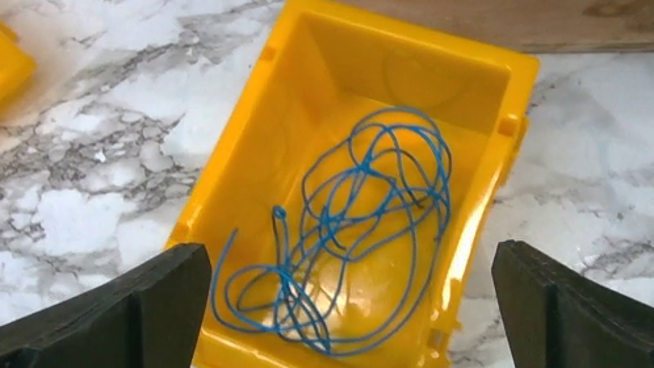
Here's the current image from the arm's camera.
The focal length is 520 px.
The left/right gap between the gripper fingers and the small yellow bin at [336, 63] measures 11 millimeters to the left.
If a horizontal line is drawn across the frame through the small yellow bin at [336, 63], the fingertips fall below it.
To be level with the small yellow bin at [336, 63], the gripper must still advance 140 millimeters.
